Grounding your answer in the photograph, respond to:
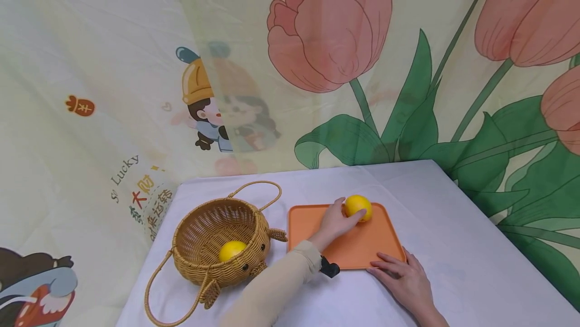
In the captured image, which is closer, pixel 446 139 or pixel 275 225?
pixel 275 225

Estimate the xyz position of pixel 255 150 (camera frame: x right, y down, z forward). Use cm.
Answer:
(-12.2, -5.3, 73.8)

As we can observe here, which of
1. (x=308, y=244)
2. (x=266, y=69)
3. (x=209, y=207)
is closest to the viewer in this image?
(x=308, y=244)

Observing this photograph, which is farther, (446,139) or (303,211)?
(446,139)

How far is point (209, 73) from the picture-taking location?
0.527 metres

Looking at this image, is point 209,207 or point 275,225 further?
point 275,225

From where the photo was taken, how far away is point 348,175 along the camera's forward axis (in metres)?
0.821

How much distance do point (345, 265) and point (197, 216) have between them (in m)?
0.425

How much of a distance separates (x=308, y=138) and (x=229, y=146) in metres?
0.268

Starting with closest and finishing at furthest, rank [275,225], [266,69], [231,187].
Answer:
[266,69] < [275,225] < [231,187]

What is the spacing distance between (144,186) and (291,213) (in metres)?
0.515

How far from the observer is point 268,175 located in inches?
32.59

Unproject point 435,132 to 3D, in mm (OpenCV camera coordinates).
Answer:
(512, -124, 760)

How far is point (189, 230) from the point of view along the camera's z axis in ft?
1.915

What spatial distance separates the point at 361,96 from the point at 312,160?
11.52 inches

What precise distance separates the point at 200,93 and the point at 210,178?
37.9 cm

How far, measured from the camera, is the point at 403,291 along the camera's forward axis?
1.495ft

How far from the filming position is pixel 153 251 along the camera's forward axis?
24.33 inches

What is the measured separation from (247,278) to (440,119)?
78.8 centimetres

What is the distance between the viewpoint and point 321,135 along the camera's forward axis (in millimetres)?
716

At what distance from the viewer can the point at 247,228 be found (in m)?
0.654

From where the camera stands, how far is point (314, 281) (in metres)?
0.538

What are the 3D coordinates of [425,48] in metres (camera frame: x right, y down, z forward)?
(0.345, -0.328, 0.549)
